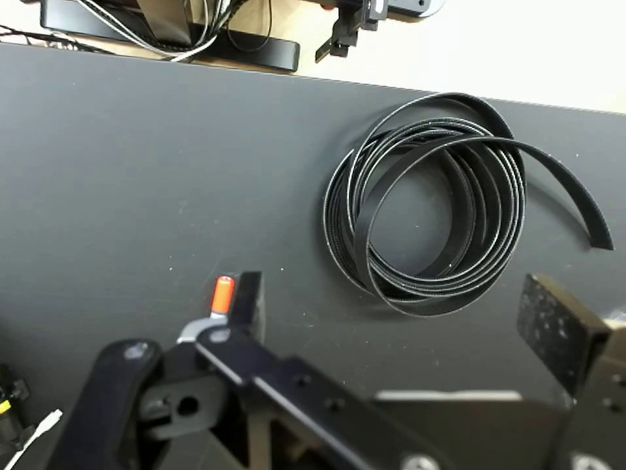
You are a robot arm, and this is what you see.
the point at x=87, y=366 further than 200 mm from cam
Yes.

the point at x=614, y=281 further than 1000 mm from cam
No.

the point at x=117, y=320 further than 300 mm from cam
Yes.

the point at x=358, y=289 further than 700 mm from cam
No.

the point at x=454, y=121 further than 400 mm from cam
Yes.

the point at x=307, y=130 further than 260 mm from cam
Yes.

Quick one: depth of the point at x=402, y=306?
548 mm.

